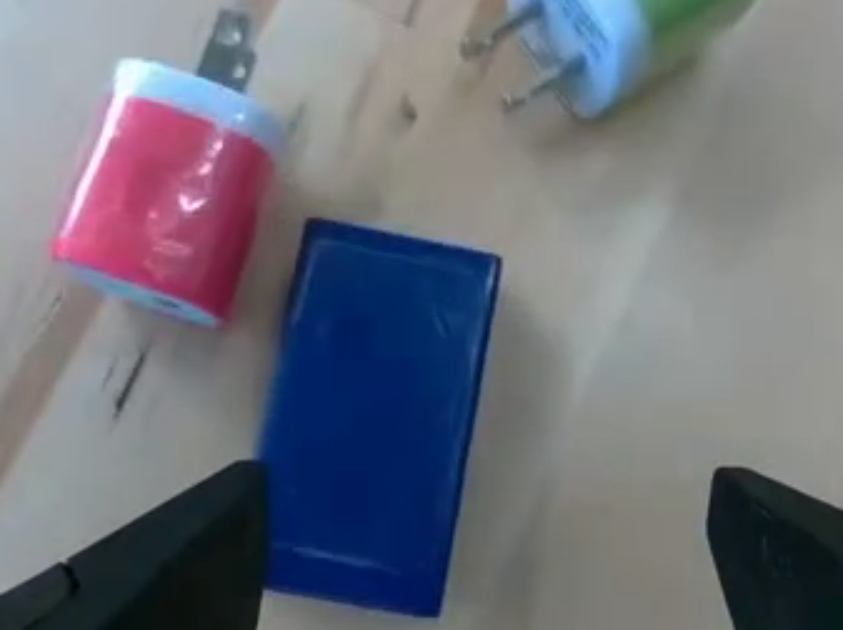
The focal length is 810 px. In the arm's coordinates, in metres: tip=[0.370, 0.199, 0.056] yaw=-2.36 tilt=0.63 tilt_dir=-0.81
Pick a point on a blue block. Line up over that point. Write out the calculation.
Blue block: pixel (376, 413)
Where the gripper would land: (472, 536)
Offset right in the picture: about -0.017 m
Offset up in the picture: about 0.018 m
Picture right, in the arm's axes = (cos(yaw), sin(yaw)) = (cos(-2.36), sin(-2.36)) = (-0.710, -0.704)
Picture up, in the arm's axes = (-sin(yaw), cos(yaw)) = (0.704, -0.710)
Move = offset right * picture right + offset up * picture up = -0.017 * (-0.710, -0.704) + 0.018 * (0.704, -0.710) = (0.025, -0.001) m
Target = tip + move = (0.370, 0.199) + (0.025, -0.001) = (0.395, 0.198) m
Distance to move = sqrt(0.025^2 + (-0.001)^2) = 0.025 m
Already lined up (within 0.02 m)? 0.025 >= 0.02, so no
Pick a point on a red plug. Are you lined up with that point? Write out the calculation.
Red plug: pixel (168, 196)
Where the gripper would land: (472, 536)
Offset right in the picture: about -0.048 m
Offset up in the picture: about 0.047 m
Picture right, in the arm's axes = (cos(yaw), sin(yaw)) = (cos(-2.36), sin(-2.36)) = (-0.710, -0.704)
Picture up, in the arm's axes = (-sin(yaw), cos(yaw)) = (0.704, -0.710)
Move = offset right * picture right + offset up * picture up = -0.048 * (-0.710, -0.704) + 0.047 * (0.704, -0.710) = (0.067, 0.000) m
Target = tip + move = (0.370, 0.199) + (0.067, 0.000) = (0.437, 0.199) m
Distance to move = sqrt(0.067^2 + 0.000^2) = 0.067 m
Lined up (within 0.02 m)? 0.067 >= 0.02, so no
